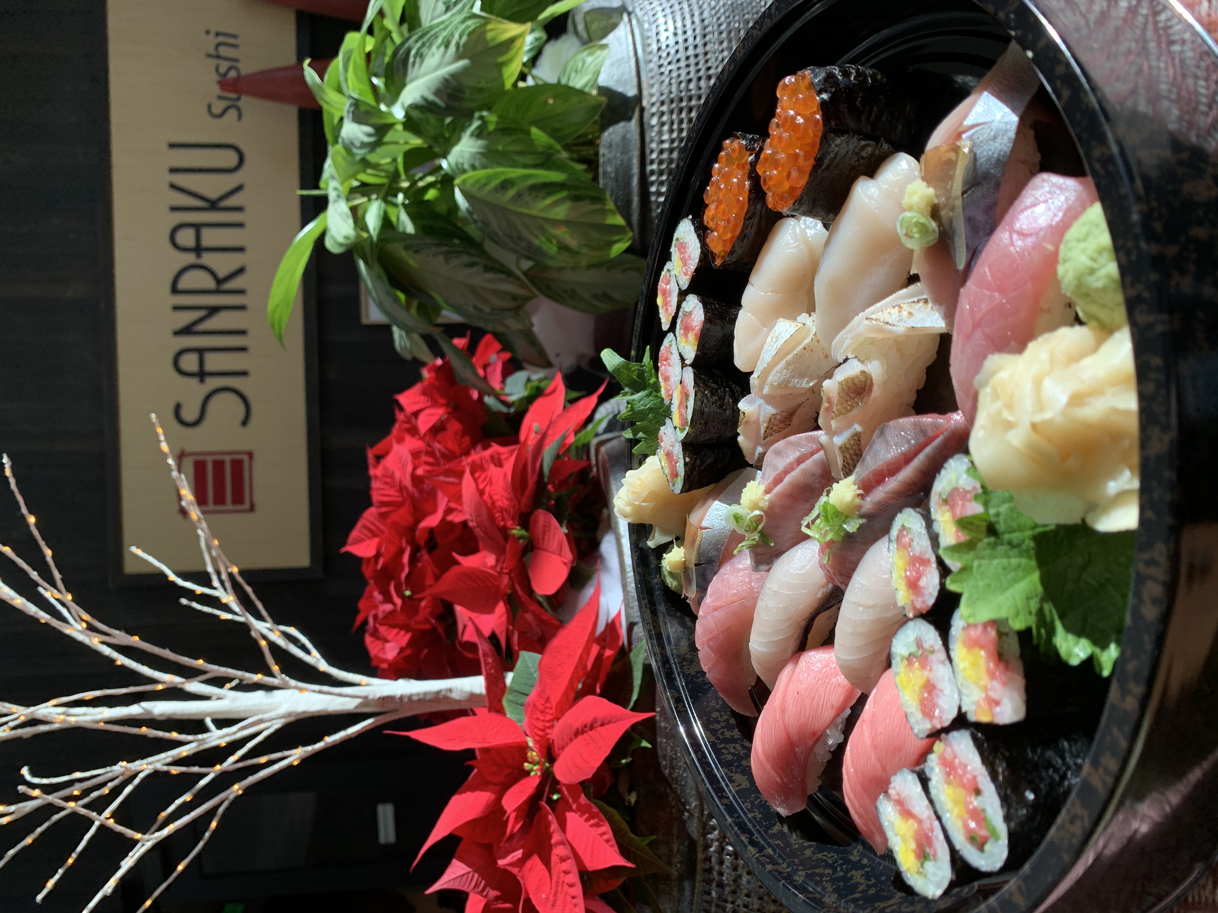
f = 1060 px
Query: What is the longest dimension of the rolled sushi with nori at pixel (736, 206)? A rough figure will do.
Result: around 5 cm
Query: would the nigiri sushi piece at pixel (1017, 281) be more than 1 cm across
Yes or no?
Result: yes
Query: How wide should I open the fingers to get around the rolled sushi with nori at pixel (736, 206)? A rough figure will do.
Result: around 3 cm
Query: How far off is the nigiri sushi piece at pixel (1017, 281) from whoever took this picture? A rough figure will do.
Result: around 27 cm
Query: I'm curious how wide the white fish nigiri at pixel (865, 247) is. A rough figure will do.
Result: around 3 cm
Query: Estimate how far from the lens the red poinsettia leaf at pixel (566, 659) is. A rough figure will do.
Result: around 50 cm
